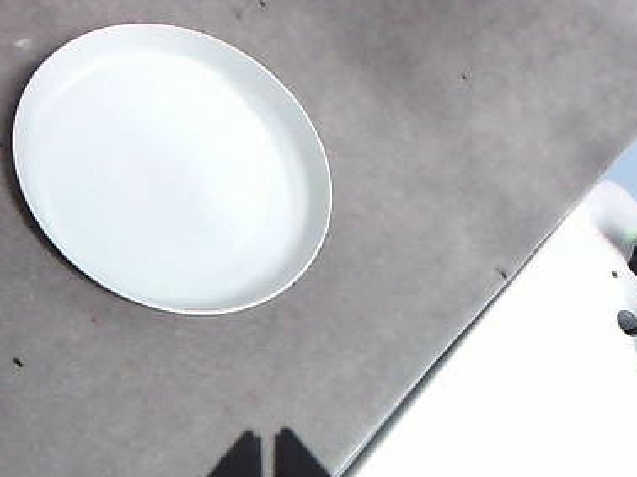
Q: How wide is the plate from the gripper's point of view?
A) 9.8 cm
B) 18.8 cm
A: B)
